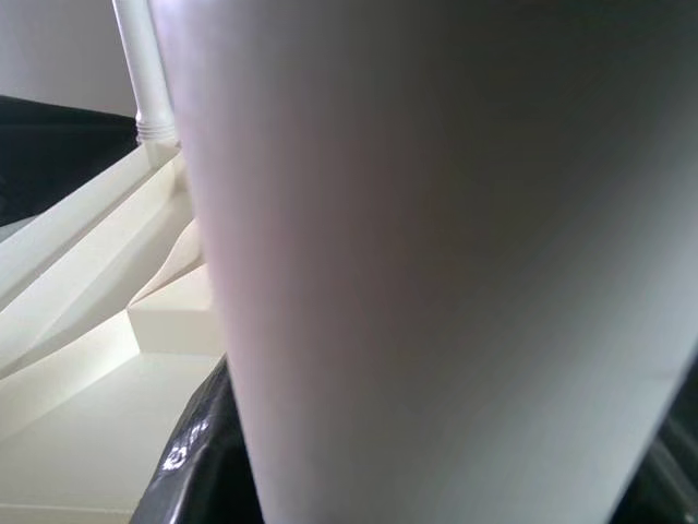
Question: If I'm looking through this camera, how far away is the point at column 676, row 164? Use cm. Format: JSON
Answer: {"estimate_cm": 5.0}

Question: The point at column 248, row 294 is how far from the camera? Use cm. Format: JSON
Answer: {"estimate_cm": 6.3}

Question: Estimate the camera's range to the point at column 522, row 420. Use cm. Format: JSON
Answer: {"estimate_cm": 6.1}

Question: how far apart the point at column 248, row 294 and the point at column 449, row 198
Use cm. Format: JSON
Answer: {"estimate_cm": 3.1}

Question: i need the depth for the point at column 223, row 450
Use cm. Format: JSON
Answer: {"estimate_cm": 6.4}

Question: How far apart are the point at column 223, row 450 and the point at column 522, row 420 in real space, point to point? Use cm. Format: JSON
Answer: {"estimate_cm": 4.3}

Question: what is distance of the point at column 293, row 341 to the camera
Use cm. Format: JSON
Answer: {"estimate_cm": 6.2}

